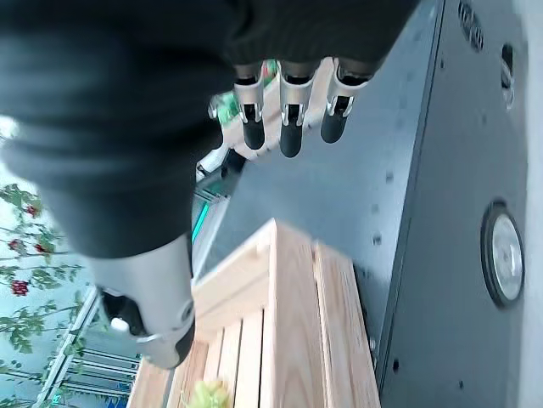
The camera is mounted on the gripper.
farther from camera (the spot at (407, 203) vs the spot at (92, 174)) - The spot at (407, 203).
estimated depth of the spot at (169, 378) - 53.4 cm.
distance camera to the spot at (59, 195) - 6.8 cm.
